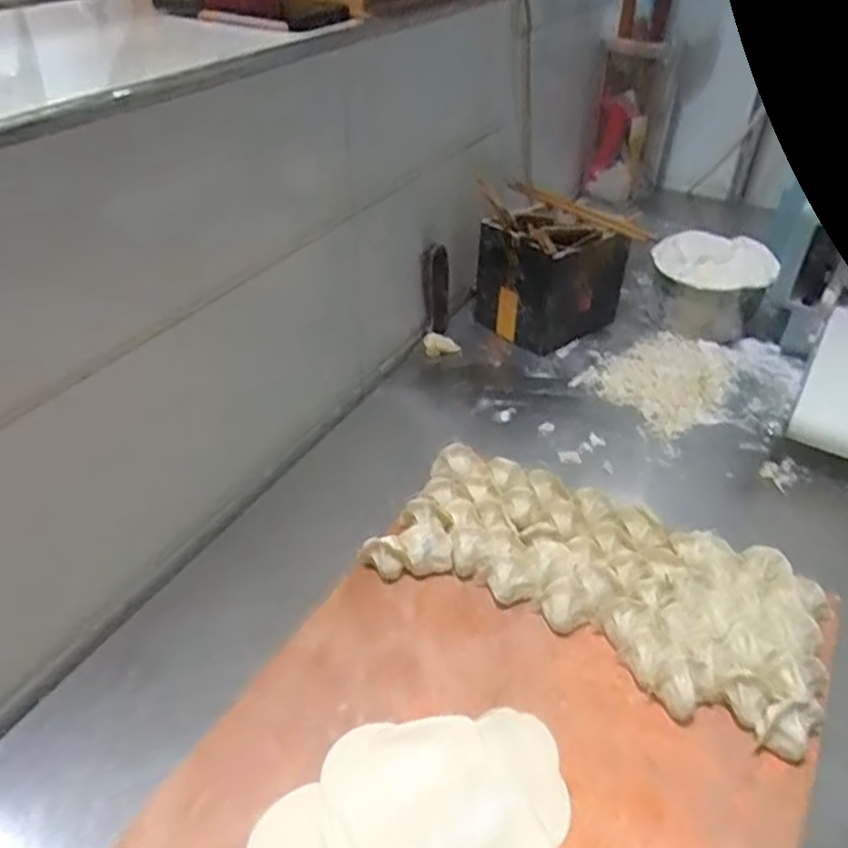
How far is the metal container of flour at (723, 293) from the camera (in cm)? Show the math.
Opposite edges: (653, 270), (780, 270)
True span ≈ 16.2 cm
Apparent span = 780 - 653 = 127 px
Focal length ≈ 710 px
Depth = focal length * true span / apparent span = 710 * 16.2 / 127 = 90.6 cm
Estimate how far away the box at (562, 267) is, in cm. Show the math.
Opposite edges: (479, 237), (651, 237)
True span ≈ 21.6 cm
Apparent span = 651 - 479 = 172 px
Depth = focal length * true span / apparent span = 710 * 21.6 / 172 = 89.2 cm
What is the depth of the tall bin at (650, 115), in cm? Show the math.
Opposite edges: (646, 41), (617, 206)
True span ≈ 28.1 cm
Apparent span = sqrt((646 - 617)^2 + (206 - 41)^2) = 168 px
Depth = focal length * true span / apparent span = 710 * 28.1 / 168 = 118.8 cm
